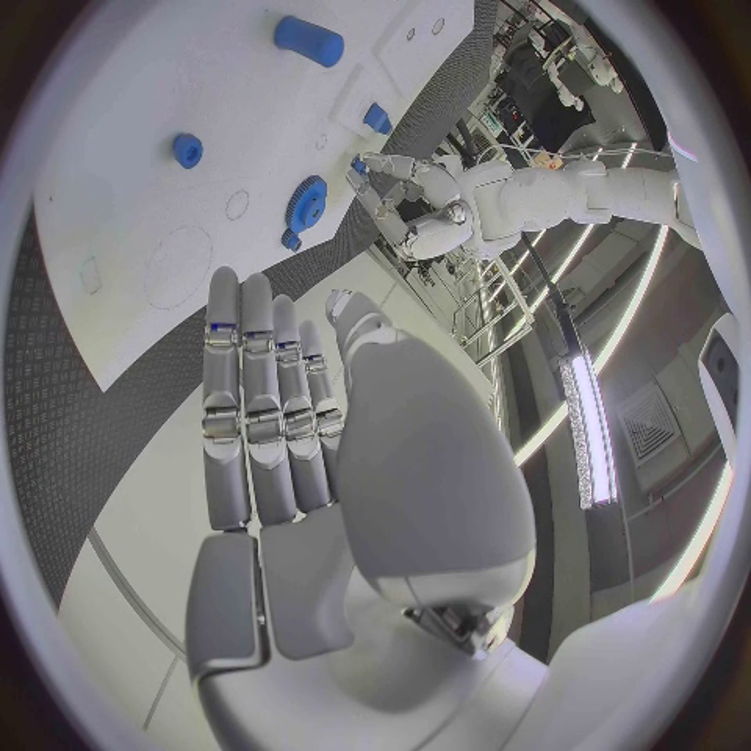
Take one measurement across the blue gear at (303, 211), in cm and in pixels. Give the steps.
Real size ≈ 5.8 cm
Endpoints: (293, 232), (320, 179)
Size in the image = sqrt((320 - 293)^2 + (232 - 179)^2) = 59 px
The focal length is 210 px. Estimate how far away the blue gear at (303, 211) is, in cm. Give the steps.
Depth = focal length * real size / size in the image = 210 * 5.8 / 59 = 20.6 cm
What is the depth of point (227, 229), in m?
0.14
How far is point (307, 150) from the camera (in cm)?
15.3
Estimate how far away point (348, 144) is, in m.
0.19
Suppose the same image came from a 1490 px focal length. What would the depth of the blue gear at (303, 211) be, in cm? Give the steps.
Depth = focal length * real size / size in the image = 1490 * 5.8 / 59 = 146.5 cm
